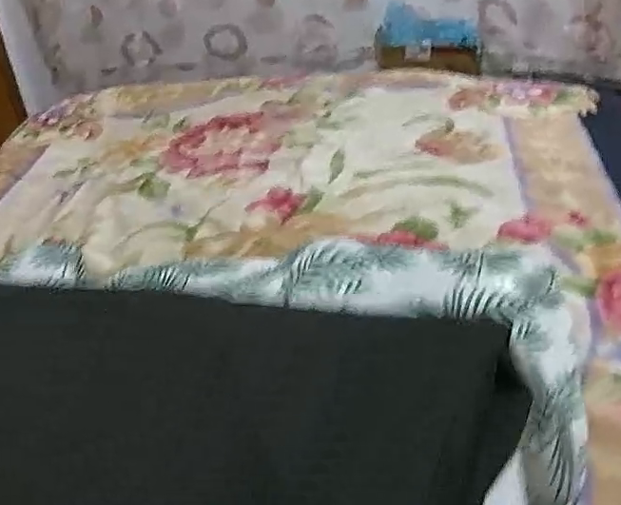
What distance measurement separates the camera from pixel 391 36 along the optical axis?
1.847 metres

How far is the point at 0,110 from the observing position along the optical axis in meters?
1.371

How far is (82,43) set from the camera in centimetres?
205.1

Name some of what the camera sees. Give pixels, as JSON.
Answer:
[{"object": "floral blanket", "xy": [279, 179]}]

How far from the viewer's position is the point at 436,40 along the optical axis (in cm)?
180.4

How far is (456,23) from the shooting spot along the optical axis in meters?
1.829

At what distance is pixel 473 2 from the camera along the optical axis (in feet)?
5.886

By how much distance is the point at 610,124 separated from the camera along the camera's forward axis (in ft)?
3.971

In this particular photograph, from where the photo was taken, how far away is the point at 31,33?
6.674 feet
